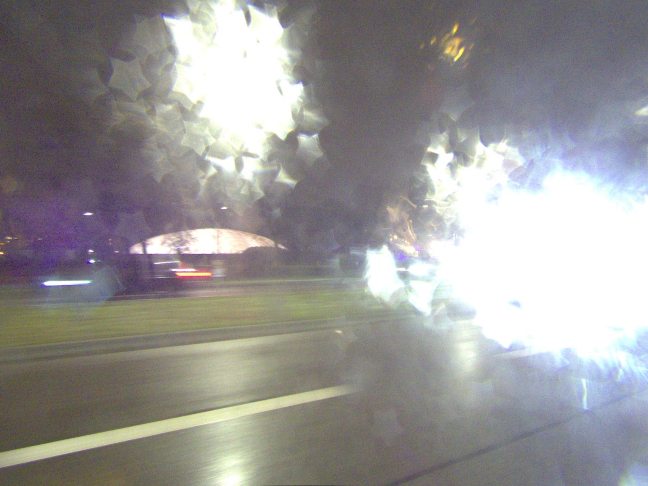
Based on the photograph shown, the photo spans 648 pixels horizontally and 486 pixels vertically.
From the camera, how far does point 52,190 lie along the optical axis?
61.6 ft

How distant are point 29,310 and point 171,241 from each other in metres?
74.8

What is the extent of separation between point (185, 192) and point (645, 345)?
19.7 m

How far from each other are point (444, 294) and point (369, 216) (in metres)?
34.2

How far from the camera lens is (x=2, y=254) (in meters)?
48.8

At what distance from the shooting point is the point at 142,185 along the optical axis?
20469 mm

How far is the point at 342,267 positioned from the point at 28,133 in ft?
80.2

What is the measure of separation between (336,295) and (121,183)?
13.9 meters

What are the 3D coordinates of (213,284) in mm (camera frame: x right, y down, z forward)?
(-4275, 1540, 15315)

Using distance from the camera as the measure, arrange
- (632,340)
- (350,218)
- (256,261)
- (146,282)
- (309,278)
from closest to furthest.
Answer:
(632,340) < (146,282) < (309,278) < (256,261) < (350,218)

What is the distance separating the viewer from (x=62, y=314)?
7.49m

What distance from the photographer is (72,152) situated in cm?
2005

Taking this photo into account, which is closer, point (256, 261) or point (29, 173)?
point (29, 173)

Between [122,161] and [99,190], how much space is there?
1741 mm

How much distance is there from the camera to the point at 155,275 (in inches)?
550

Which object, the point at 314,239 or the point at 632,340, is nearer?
the point at 632,340

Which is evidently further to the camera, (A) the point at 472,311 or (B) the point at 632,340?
(A) the point at 472,311

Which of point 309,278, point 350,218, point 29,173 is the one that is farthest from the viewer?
point 350,218

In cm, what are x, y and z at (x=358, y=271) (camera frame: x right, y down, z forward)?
(267, 214, 3076)

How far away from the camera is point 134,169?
1974 cm

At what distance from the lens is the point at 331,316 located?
7.97 m

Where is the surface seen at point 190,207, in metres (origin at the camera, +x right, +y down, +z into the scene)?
(-7.06, -1.80, 20.84)

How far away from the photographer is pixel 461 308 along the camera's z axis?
9867 millimetres
